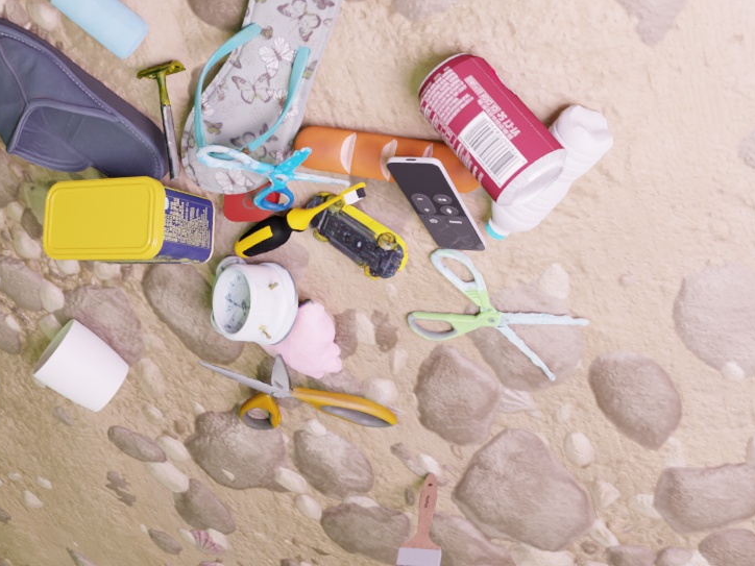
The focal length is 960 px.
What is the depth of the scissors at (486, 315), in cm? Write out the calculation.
Edges: (438, 249), (581, 325)
Real span across the view ≈ 14.9 cm
Apparent span = √((581 − 438)² + (325 − 249)²) = 162 px
Depth = focal length × real span / apparent span = 960 × 14.9 / 162 = 88.3 cm
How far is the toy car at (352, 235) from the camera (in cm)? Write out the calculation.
Edges: (321, 211), (401, 270)
Real span across the view ≈ 9.1 cm
Apparent span = √((401 − 321)² + (270 − 211)²) = 99 px
Depth = focal length × real span / apparent span = 960 × 9.1 / 99 = 88.2 cm
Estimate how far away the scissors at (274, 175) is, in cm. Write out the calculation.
Edges: (196, 152), (346, 183)
Real span across the view ≈ 13.4 cm
Apparent span = √((346 − 196)² + (183 − 152)²) = 153 px
Depth = focal length × real span / apparent span = 960 × 13.4 / 153 = 84.1 cm
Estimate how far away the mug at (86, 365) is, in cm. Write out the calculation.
Edges: (48, 345), (116, 393)
Real span across the view ≈ 10.1 cm
Apparent span = √((116 − 48)² + (393 − 345)²) = 83 px
Depth = focal length × real span / apparent span = 960 × 10.1 / 83 = 116.8 cm
